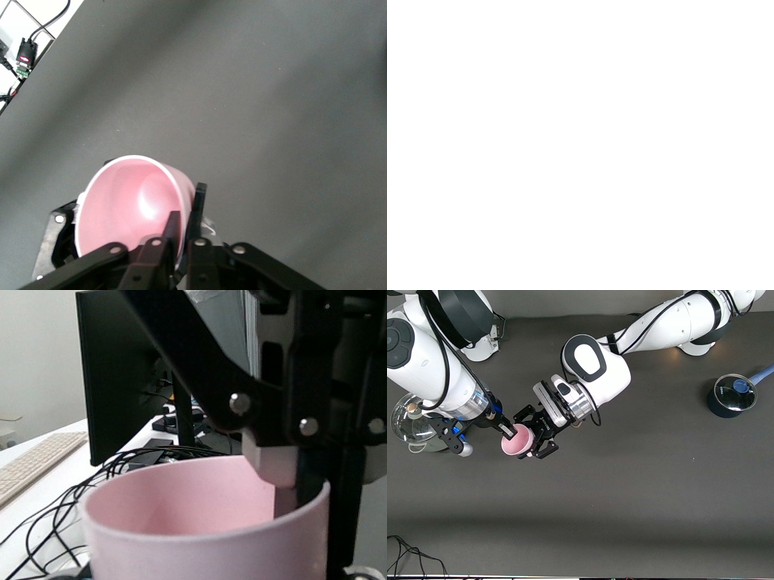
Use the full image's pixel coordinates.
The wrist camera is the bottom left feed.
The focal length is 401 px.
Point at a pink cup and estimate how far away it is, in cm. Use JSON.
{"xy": [210, 571], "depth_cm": 8.4}
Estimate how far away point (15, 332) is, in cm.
216.2
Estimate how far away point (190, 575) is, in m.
0.084
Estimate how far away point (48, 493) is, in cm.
92.5
